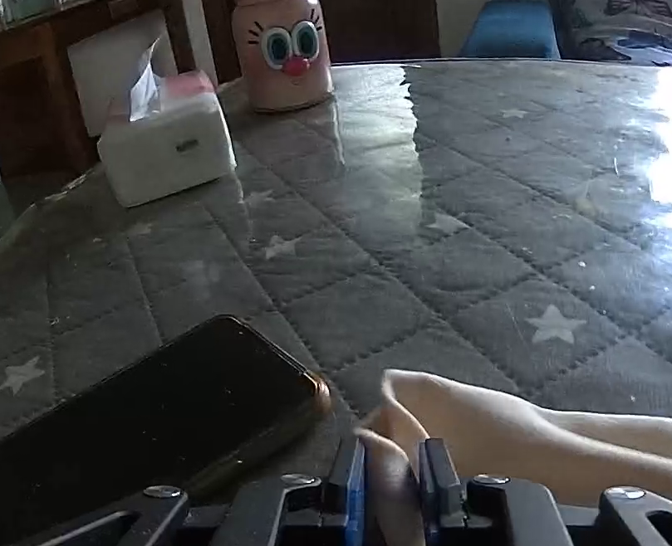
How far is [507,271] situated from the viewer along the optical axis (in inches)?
10.79

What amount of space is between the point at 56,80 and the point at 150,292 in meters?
1.613

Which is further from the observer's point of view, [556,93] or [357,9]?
[357,9]

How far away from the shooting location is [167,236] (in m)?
0.361

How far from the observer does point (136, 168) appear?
39.6 cm

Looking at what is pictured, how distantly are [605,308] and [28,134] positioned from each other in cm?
293.1

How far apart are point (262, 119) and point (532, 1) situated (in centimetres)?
152.9

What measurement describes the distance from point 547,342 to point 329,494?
0.148 metres

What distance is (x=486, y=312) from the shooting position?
9.86 inches

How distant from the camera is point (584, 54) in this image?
1553mm

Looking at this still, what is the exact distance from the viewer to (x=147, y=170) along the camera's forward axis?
0.399m

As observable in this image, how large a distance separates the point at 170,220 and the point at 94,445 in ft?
0.651

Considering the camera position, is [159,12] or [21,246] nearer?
[21,246]

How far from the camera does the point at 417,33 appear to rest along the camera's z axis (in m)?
2.067

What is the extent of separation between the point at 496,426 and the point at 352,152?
0.291m

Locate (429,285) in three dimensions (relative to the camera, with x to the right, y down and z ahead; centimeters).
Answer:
(4.2, 0.5, 27.5)

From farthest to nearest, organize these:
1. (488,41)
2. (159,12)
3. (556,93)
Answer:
(159,12) → (488,41) → (556,93)

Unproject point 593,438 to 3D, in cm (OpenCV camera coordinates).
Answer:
(7.8, 5.0, 17.2)

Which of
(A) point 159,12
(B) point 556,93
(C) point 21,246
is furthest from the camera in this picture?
(A) point 159,12

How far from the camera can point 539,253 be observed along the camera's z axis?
0.283 meters

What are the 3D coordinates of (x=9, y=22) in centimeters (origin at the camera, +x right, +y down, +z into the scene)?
(-124.6, -94.9, 195.8)

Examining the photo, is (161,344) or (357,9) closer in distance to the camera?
(161,344)

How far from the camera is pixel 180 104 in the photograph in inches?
15.70
